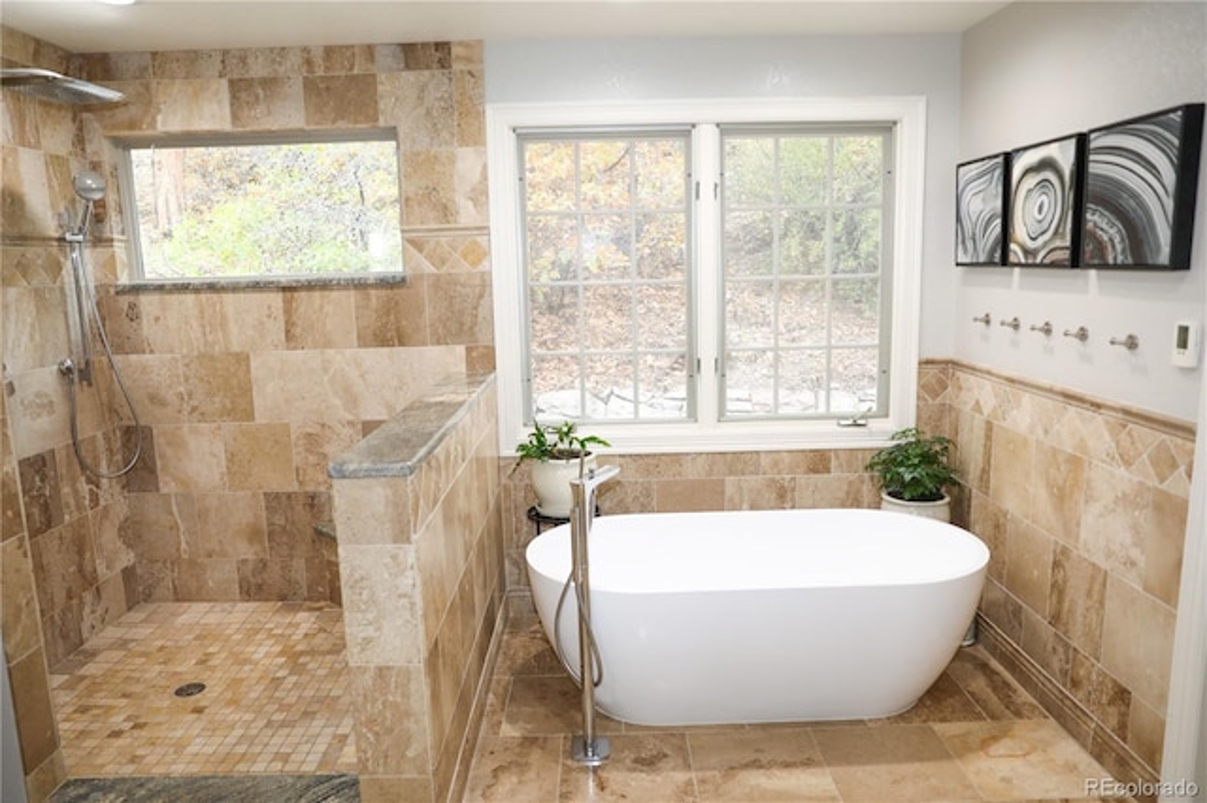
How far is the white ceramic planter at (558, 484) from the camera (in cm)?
334.4
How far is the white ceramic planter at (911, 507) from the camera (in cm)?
329.9
